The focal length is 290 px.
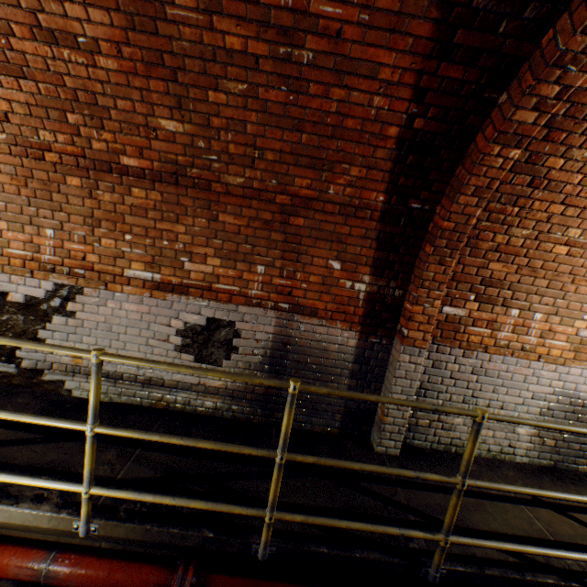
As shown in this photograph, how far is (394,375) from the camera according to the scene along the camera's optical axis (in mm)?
3143

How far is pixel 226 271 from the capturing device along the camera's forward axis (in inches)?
123

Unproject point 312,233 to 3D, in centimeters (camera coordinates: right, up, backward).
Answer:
(19, 61, -299)

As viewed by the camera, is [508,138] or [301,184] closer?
[508,138]

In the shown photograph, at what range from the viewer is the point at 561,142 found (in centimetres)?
233

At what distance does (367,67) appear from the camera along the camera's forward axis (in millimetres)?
2074

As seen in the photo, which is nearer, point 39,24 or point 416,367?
point 39,24

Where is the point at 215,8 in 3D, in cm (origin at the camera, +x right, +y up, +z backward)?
(-51, 184, -190)

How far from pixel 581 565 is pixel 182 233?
4.49m

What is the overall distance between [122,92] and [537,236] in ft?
13.1

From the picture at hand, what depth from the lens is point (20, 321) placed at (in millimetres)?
3221

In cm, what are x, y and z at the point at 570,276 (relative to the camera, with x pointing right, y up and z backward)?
(292, 18, -309)

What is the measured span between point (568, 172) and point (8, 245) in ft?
17.6

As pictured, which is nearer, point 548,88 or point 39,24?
point 548,88

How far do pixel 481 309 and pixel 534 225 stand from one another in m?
0.96

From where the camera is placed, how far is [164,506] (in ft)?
7.32

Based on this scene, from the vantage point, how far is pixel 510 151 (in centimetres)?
222

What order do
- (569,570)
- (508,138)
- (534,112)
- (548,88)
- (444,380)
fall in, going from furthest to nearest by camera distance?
1. (444,380)
2. (569,570)
3. (508,138)
4. (534,112)
5. (548,88)

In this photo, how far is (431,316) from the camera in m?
3.01

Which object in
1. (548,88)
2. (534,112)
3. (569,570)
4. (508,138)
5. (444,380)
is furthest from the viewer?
(444,380)

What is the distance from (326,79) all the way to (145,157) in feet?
5.70

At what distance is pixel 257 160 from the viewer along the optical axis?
267cm

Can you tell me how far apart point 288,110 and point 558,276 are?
10.5 feet
